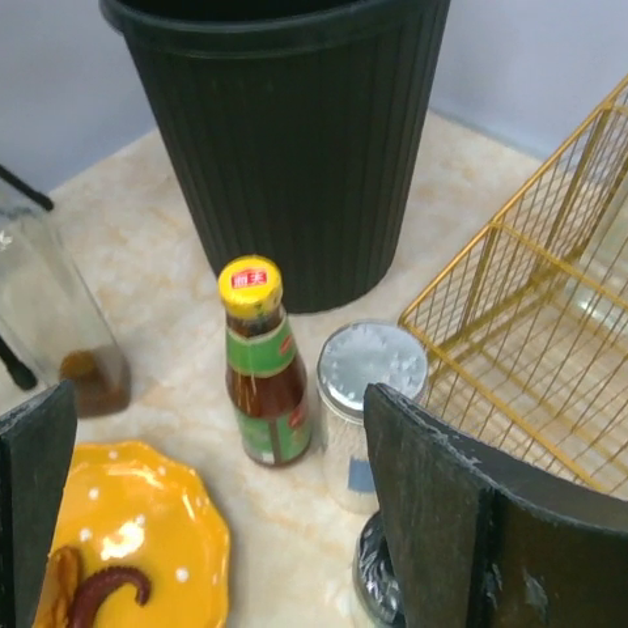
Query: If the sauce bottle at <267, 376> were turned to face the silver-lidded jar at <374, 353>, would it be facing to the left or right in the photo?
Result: Right.
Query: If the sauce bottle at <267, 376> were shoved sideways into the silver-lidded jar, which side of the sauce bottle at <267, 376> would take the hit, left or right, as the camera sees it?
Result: Right.
